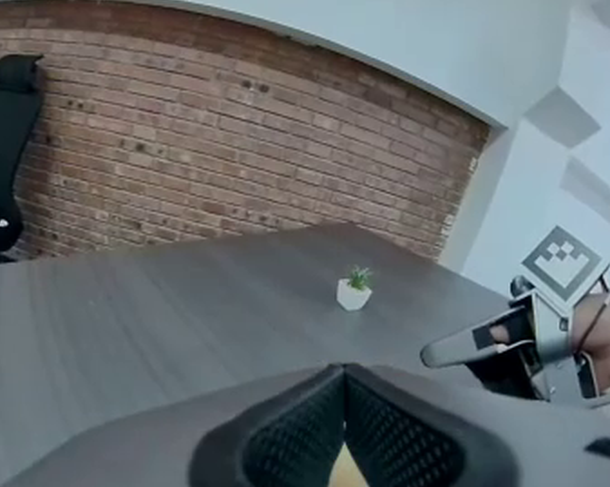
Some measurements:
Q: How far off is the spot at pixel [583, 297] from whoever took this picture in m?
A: 0.150 m
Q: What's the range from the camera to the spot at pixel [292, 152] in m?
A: 1.110 m
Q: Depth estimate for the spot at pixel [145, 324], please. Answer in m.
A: 0.351 m
